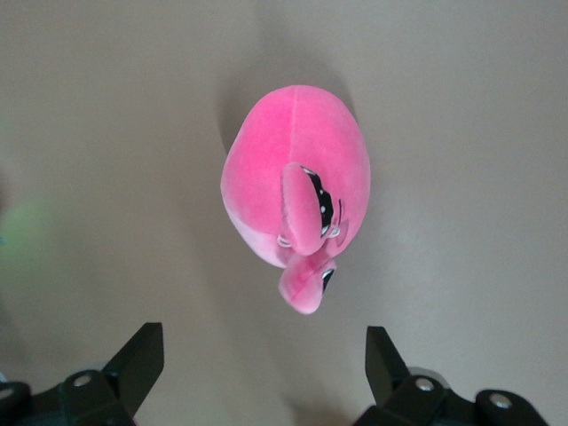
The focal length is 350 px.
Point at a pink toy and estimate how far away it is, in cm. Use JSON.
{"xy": [296, 177], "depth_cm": 23.6}
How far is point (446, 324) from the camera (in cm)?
44.8
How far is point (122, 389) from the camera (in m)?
0.117
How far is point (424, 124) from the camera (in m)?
0.351
